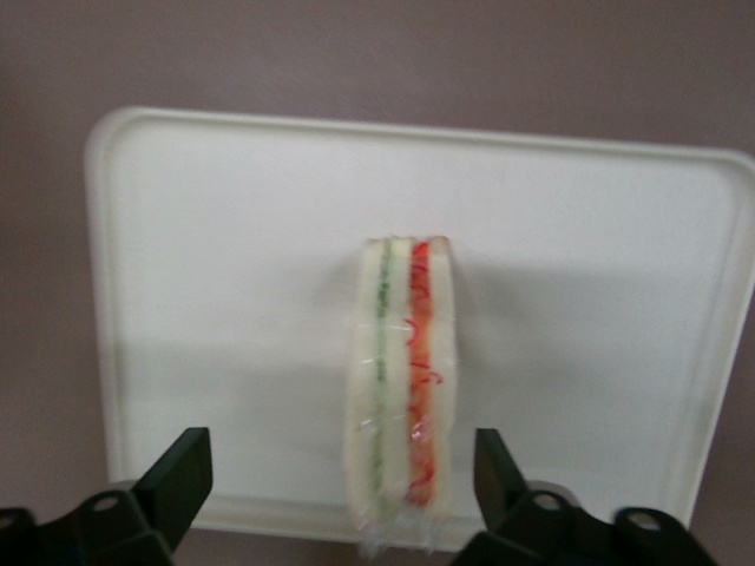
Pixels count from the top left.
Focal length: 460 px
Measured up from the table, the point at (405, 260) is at 0.02 m.
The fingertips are 0.12 m off the table.
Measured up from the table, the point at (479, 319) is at 0.00 m.
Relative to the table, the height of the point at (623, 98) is 0.00 m.
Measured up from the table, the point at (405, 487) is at 0.07 m.
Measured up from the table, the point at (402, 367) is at 0.06 m.
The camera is 0.27 m above the table.
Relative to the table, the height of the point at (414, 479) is 0.07 m.
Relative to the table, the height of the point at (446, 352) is 0.05 m.
